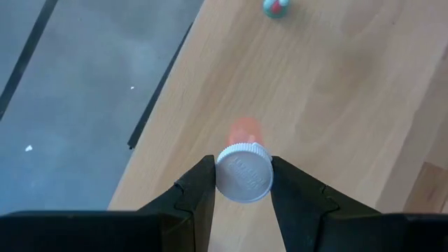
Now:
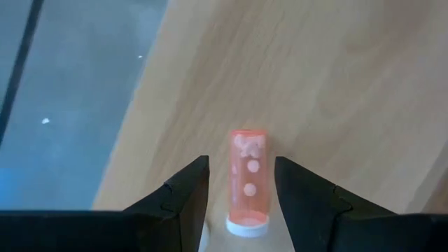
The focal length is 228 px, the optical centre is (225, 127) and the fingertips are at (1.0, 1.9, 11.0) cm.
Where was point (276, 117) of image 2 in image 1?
[266, 139]
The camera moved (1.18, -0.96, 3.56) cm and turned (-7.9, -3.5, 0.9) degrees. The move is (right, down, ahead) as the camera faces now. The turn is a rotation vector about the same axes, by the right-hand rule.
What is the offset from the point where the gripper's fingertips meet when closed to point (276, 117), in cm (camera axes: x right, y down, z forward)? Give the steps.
Same point in image 1: (266, 139)
Lens distortion: small
With the camera's turn undone = (266, 139) rotated by (7.9, 3.5, -0.9) degrees = (281, 107)
Disparity in y = 107 - 117 = -10 px
Pixels from centre = 107 - 127 = -20 px
Depth = (focal length * move down - pixels from centre * move ahead) / disparity = (228 * (-0.96) - (-20) * 3.56) / (-10) = (-218.88 - (-71.2)) / (-10) = -147.68 / (-10) = 14.8 cm
Right of the camera = (x - centre x) * depth / focal length = (276 - 225) * 14.8 / 228 = 3.3 cm
Down from the camera = (y - centre y) * depth / focal length = (117 - 127) * 14.8 / 228 = -0.6 cm
Offset = (right, down, depth) - fingertips = (3.3, -0.6, 14.8) - (1.0, 1.9, 11.0) = (2.3, -2.5, 3.8) cm
Is that point where the fingertips would close? no
